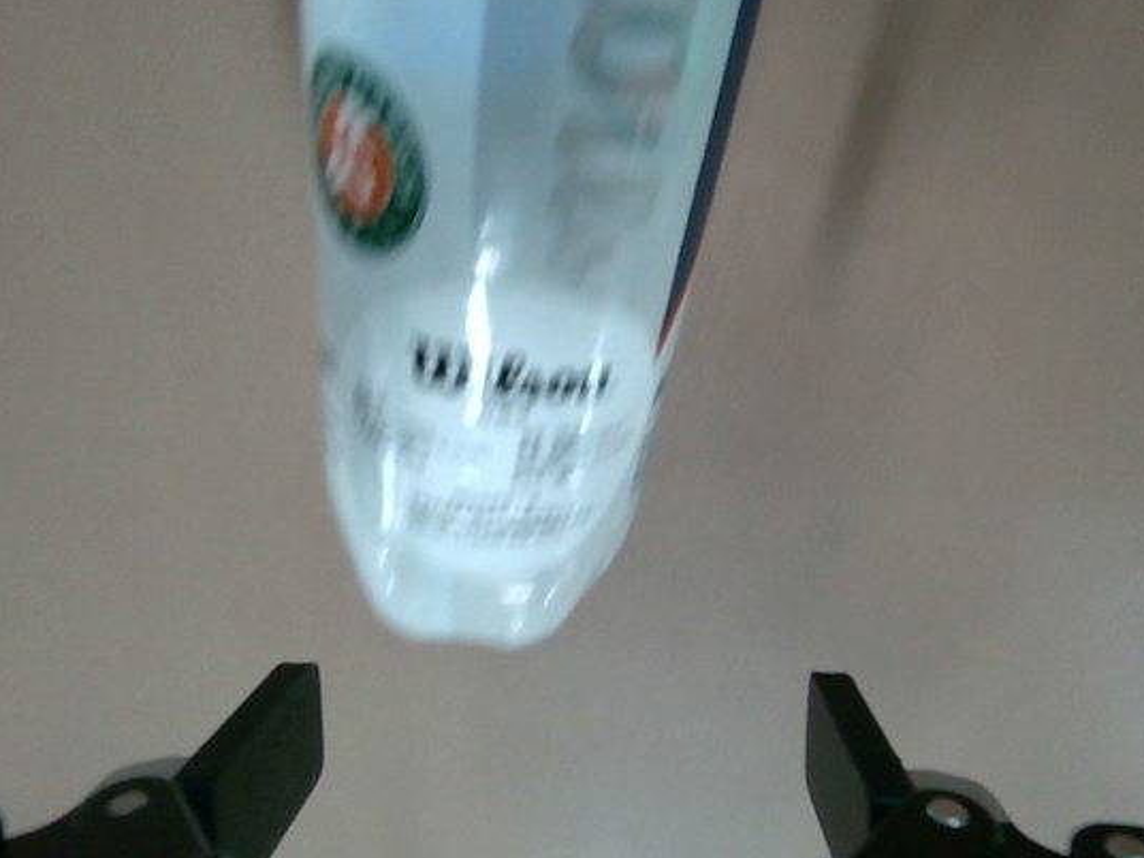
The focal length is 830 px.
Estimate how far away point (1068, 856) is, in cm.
10.2
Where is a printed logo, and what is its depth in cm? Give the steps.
Location: (370, 167)
Edge pixels: (357, 63), (381, 250)
Size in the image = √((381 - 357)² + (250 - 63)²) = 189 px
Physical size ≈ 2.7 cm
Depth = focal length × physical size / size in the image = 830 × 2.7 / 189 = 11.9 cm
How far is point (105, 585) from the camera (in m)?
0.29
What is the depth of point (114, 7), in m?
0.17
